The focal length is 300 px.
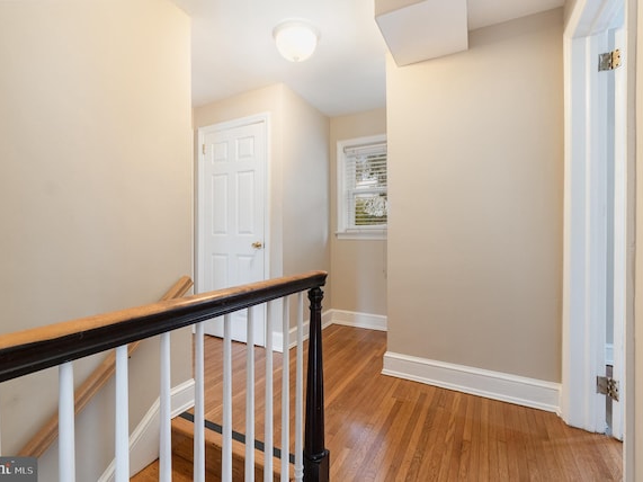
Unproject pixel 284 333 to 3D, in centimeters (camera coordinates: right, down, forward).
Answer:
(-15, 37, 121)

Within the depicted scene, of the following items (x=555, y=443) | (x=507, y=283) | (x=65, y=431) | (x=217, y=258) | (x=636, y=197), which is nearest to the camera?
(x=65, y=431)

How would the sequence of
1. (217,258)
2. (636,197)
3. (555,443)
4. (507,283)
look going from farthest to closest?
(217,258) > (507,283) > (555,443) > (636,197)

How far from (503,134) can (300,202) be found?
179 centimetres

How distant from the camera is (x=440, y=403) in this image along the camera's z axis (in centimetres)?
188

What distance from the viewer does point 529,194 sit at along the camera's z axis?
185 centimetres

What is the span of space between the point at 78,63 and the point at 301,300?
1.44m

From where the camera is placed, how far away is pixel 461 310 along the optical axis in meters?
2.04

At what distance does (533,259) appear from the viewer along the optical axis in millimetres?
1845

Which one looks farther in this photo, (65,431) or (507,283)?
(507,283)

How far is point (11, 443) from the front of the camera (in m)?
1.13

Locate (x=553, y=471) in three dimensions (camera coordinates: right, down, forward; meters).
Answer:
(1.04, 1.03, 1.35)

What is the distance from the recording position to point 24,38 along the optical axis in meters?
1.17

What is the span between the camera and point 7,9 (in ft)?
3.69

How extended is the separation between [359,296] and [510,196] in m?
1.95

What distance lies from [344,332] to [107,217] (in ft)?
8.01

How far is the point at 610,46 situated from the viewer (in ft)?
5.19

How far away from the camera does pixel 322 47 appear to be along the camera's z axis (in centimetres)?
221

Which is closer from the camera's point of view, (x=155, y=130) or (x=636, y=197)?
(x=636, y=197)

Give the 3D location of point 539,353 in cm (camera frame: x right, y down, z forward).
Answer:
(132, 67, 183)

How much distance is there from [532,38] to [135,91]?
229 cm

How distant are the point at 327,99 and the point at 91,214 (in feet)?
8.02

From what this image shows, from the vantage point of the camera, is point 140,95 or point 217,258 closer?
point 140,95
